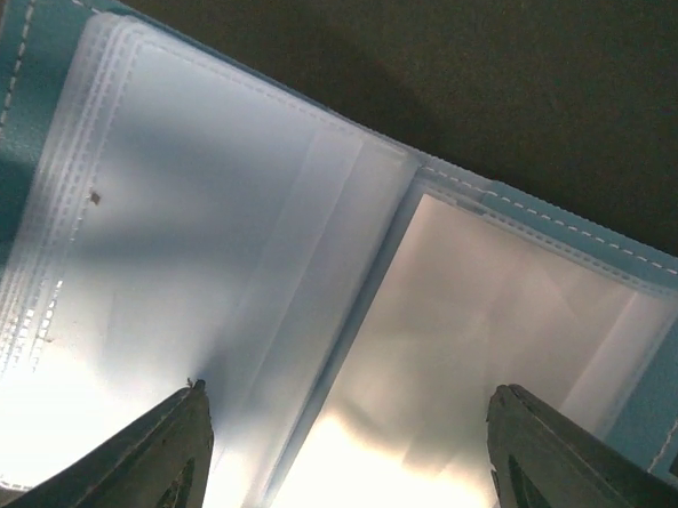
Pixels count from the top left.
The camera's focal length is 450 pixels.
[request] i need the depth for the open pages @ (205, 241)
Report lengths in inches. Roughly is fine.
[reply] About 4 in
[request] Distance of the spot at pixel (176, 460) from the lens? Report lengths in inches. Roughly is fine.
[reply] About 3 in
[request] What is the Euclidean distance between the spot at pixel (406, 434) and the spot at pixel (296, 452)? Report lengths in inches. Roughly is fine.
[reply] About 1 in
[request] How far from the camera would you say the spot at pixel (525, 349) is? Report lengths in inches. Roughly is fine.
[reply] About 4 in
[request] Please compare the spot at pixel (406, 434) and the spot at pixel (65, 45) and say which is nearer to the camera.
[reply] The spot at pixel (65, 45)
